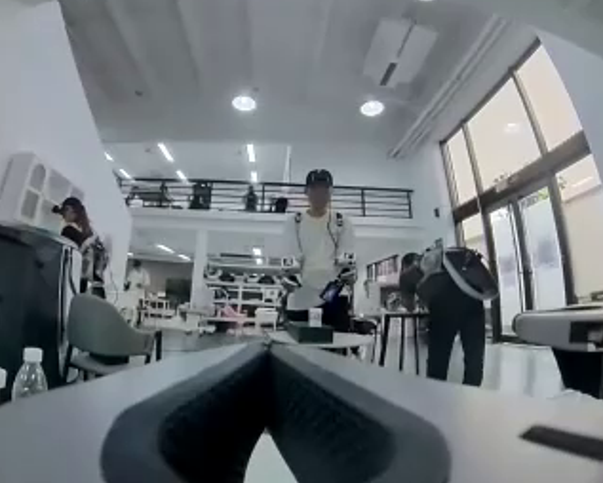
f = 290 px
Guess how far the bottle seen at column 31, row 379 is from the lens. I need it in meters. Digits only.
0.34
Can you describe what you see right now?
I see a bright, high-ceilinged room with tall windows and a railed upper level, where a person in a dark cap and light top stands facing me behind a table, with other people and furniture around and my dark gripper in the foreground.
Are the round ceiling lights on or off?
The round ceiling lights are on.
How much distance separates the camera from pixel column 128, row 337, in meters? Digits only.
1.15
